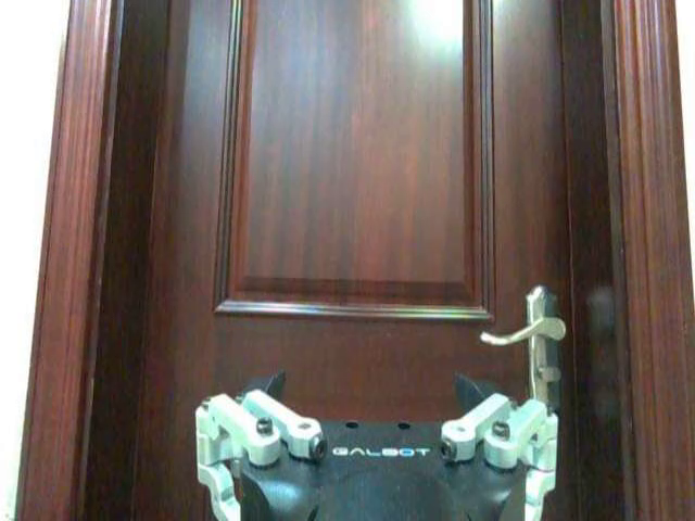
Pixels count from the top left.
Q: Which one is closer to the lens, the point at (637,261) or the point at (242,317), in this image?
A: the point at (637,261)
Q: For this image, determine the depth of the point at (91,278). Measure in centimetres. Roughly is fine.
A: 48 cm
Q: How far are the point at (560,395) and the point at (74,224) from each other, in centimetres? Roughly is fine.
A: 71 cm
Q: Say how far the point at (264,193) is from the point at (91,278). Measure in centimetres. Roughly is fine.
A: 26 cm
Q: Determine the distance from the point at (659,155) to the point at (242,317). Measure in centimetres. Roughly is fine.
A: 59 cm
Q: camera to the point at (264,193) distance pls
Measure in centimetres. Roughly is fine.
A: 58 cm
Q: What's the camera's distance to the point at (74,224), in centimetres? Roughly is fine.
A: 48 cm
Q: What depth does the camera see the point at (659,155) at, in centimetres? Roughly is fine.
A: 43 cm
